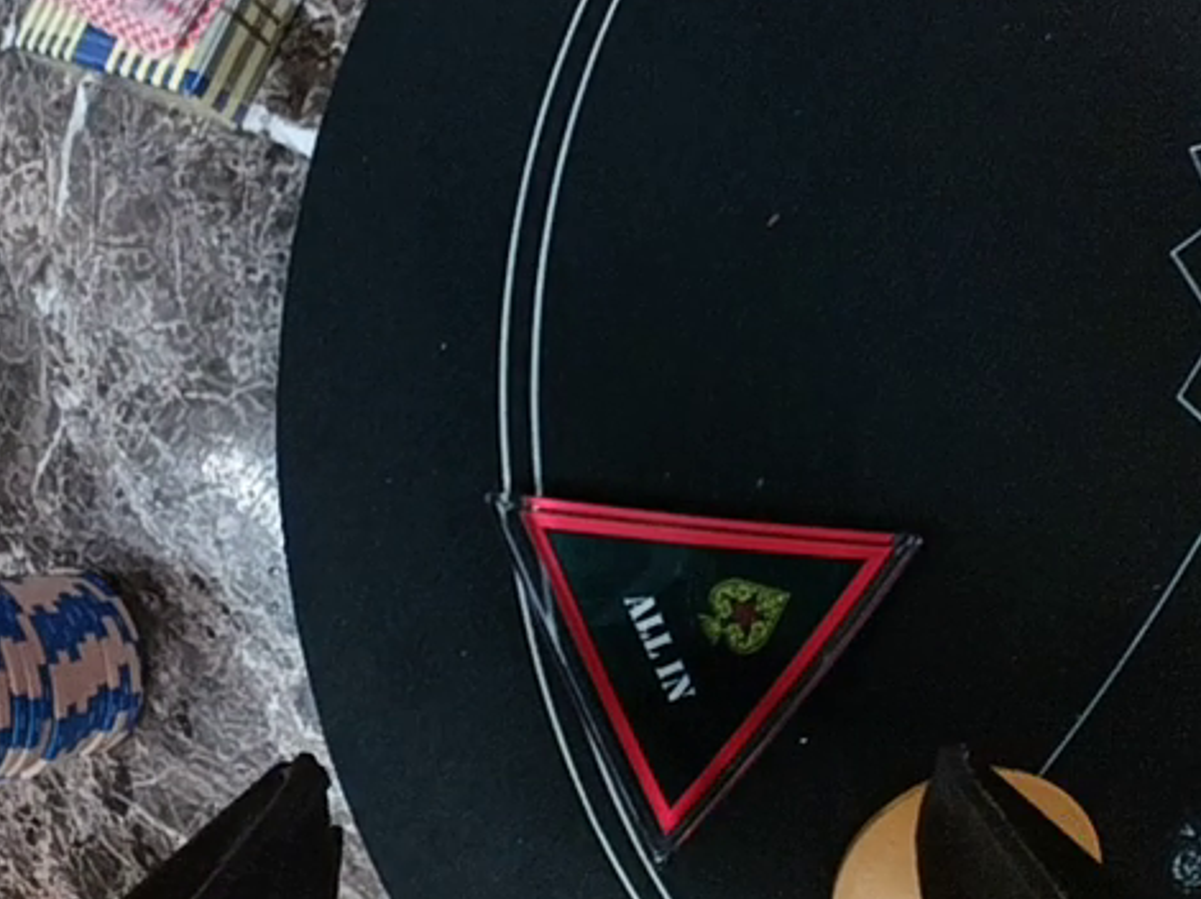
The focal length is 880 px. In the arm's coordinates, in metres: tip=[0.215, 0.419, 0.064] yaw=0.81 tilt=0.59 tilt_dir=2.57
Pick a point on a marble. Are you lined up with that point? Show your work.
Marble: pixel (62, 249)
Spot straight below the gripper: (663, 723)
Gap right in the image ≈ -0.138 m
Gap up in the image ≈ 0.090 m
Image right, in the arm's axes = (cos(yaw), sin(yaw)) = (cos(0.81), sin(0.81)) = (0.689, 0.724)
Image up, in the arm's axes = (-sin(yaw), cos(yaw)) = (-0.724, 0.689)
Move = gap right × image right + gap up × image up = -0.138 × (0.689, 0.724) + 0.090 × (-0.724, 0.689) = (-0.160, -0.038) m
New position = tip + move = (0.215, 0.419) + (-0.160, -0.038) = (0.055, 0.381) m
Length of the move = √((-0.160)² + (-0.038)²) = 0.164 m
Lined up (within 0.02 m)? 0.164 ≥ 0.02, so no
